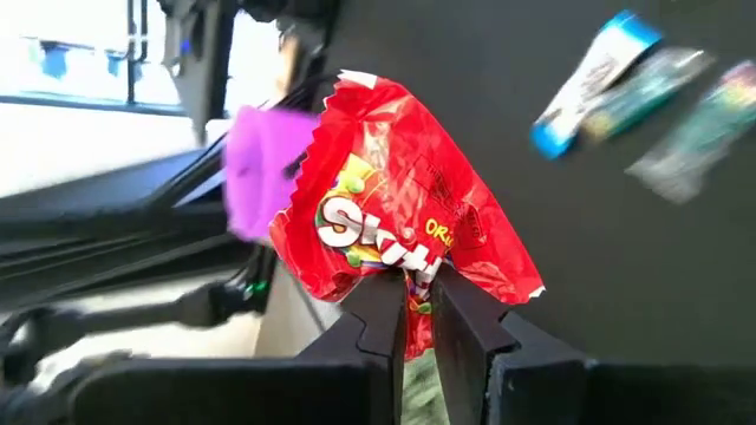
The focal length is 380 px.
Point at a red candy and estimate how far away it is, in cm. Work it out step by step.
Pixel: (396, 224)
Opposite edges: (304, 285), (468, 162)
Apparent size = √((468 − 304)² + (285 − 162)²) = 205 px
True size ≈ 5.3 cm
Depth = focal length × true size ÷ apparent size = 380 × 5.3 ÷ 205 = 9.8 cm
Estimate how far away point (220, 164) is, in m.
0.60
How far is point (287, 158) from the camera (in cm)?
44.4
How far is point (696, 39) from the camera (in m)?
0.23
